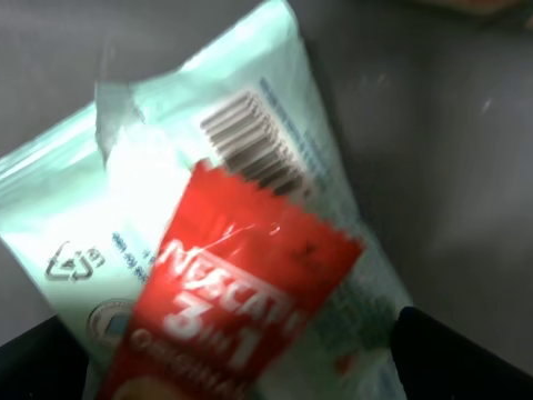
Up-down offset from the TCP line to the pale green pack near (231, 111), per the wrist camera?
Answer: up 5.5 cm
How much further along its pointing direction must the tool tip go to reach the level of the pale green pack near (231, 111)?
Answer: approximately 0.9 cm
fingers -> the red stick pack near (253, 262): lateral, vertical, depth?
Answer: right 0.4 cm, up 3.1 cm, back 1.3 cm
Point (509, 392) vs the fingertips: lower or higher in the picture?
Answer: lower
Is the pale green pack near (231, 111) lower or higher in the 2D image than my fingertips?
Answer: higher
